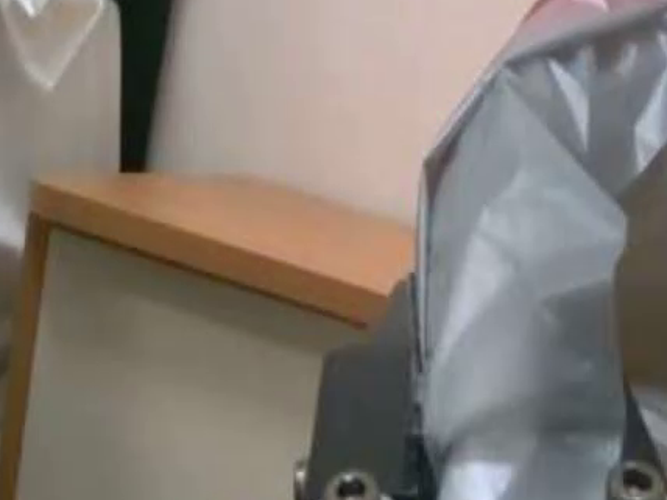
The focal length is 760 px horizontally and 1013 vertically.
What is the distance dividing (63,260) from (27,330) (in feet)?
0.120

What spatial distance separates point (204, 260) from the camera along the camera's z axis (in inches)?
14.05

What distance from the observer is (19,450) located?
1.350 ft

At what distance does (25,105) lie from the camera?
1.603 ft

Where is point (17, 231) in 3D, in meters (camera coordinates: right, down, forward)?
(-0.189, -0.008, 0.479)

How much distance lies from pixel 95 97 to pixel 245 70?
6.63 inches

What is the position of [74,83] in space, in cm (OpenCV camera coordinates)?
(-16.9, -8.2, 52.0)

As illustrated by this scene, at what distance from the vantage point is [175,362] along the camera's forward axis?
38.4 centimetres

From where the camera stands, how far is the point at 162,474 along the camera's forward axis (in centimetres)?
39.2

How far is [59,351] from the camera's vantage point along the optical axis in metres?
0.401

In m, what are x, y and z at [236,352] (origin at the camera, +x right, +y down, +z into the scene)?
(-0.046, 0.038, 0.375)

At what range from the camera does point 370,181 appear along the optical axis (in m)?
0.670

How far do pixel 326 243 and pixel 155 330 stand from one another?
9.8 centimetres

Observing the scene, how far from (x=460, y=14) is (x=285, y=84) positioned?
160mm

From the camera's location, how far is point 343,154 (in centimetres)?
67.5

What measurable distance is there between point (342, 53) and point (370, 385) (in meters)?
0.562

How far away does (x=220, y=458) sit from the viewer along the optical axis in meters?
0.382

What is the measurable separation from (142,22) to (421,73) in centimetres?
24.5
